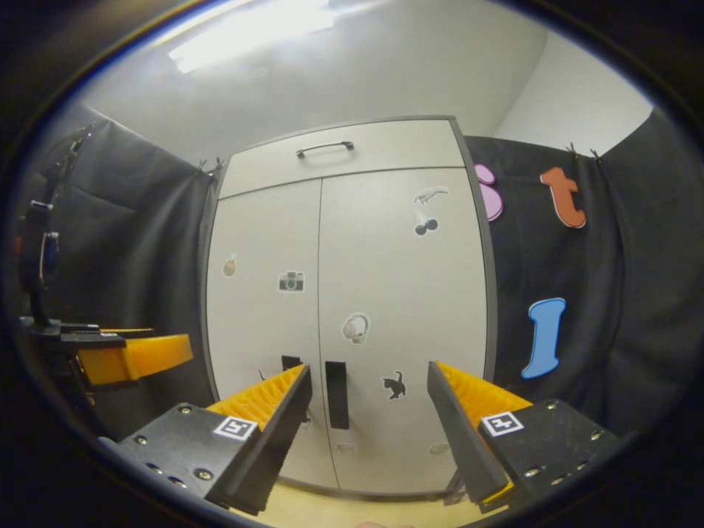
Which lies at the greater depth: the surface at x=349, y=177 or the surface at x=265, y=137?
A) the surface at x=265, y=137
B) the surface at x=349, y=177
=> A)
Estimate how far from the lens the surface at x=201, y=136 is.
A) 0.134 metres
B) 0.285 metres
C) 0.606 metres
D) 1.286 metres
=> D)
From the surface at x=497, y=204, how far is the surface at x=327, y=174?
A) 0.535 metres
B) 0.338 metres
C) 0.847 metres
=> A)
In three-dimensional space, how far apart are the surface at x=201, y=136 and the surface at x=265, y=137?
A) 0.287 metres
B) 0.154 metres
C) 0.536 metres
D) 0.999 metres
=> C)
